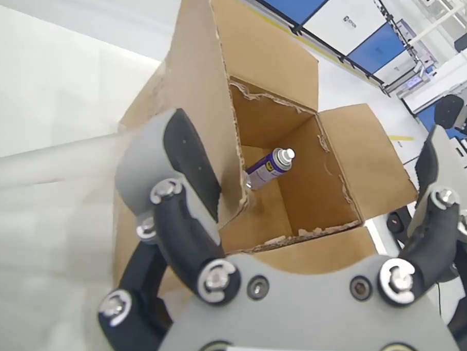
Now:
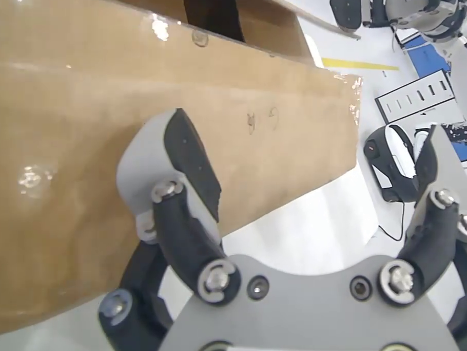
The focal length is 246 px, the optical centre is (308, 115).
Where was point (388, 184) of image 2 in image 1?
hidden
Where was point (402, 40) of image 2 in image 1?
[414, 110]
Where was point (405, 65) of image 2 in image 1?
[420, 134]
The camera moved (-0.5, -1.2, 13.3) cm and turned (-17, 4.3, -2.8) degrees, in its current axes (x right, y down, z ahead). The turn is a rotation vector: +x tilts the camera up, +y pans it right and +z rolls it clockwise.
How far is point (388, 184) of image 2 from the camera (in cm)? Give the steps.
Same point in image 1: hidden, so can't triangulate
Depth by eye ≈ 210.5 cm
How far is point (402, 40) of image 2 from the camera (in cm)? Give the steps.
Same point in image 1: (414, 110)
Lens distortion: small
Without the rotation = (414, 110) rotated by (17, -4.3, 2.8) degrees = (399, 41)
Parallax in x = 399 − 402 = -3 px, too small to triangulate
Depth by eye ≈ 526.3 cm
